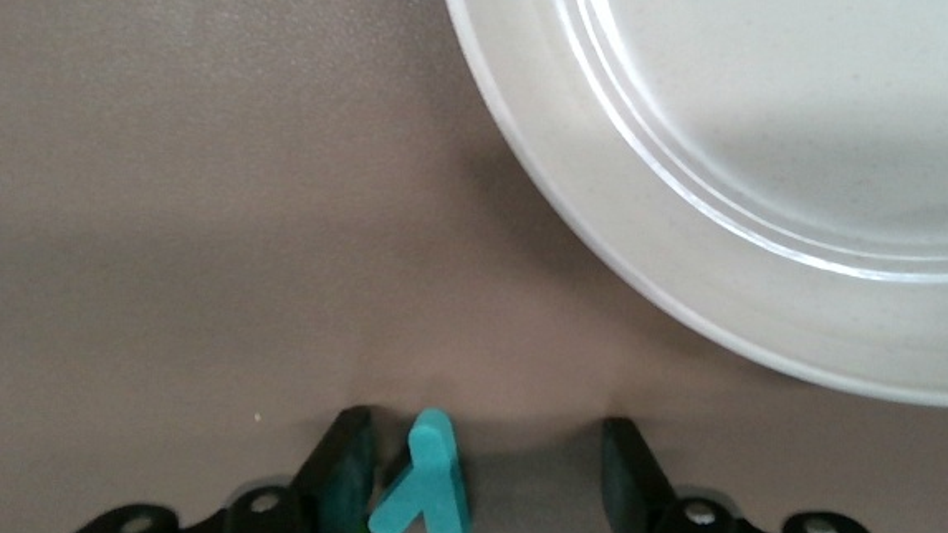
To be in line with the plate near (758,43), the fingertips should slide 5.6 cm right.
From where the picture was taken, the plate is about 12.7 cm away.
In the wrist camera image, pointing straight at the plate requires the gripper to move up.
